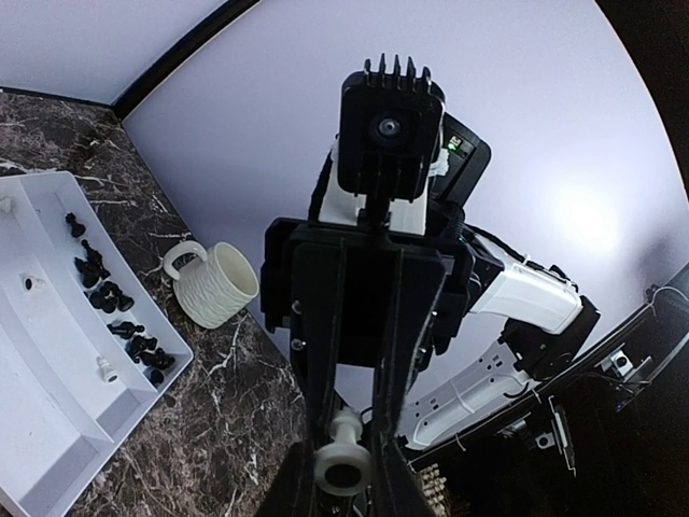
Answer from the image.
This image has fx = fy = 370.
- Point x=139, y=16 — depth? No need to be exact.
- Close to 447 mm.
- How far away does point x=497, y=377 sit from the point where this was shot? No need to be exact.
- Estimated at 430 mm.
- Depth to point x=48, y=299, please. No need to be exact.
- Somewhere near 279 mm.
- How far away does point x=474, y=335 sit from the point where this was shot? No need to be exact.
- It's 695 mm away.
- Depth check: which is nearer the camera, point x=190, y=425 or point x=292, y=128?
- Closer: point x=190, y=425
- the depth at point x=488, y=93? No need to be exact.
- It's about 592 mm away.
